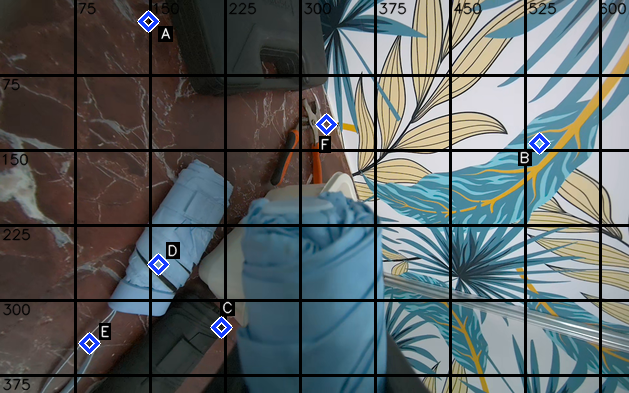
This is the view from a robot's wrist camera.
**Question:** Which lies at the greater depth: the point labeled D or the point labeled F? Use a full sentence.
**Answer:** Of the point labeled D and the point labeled F, the one farther from the camera is the point labeled F.

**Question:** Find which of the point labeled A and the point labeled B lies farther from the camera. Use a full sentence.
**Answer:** Measured from the camera, the farther of the point labeled A and the point labeled B is the point labeled B.

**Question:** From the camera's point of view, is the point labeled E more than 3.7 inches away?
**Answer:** Yes

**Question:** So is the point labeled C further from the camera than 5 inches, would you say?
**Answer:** Yes

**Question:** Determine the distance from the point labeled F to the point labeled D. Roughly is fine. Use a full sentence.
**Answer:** The straight-line distance between the point labeled F and the point labeled D is 16 inches.

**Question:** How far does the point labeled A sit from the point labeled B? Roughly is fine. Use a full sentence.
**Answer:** The distance separating the point labeled B and the point labeled A is roughly 25 inches.

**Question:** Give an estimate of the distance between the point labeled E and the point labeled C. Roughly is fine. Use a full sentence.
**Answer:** The estimated distance from the point labeled C to the point labeled E is 5 inches.

